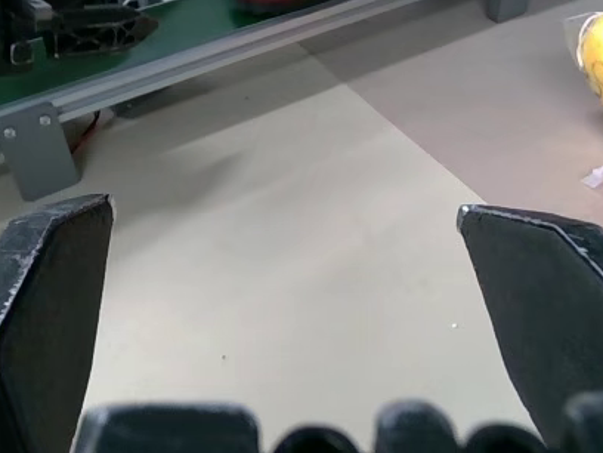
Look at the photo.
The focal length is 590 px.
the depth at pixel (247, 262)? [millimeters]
349 millimeters
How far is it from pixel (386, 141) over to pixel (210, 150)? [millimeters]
130 millimeters
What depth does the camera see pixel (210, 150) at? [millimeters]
429 millimeters
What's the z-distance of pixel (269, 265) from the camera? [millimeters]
346 millimeters
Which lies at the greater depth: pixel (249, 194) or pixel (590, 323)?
pixel (249, 194)
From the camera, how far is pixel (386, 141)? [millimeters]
431 millimeters
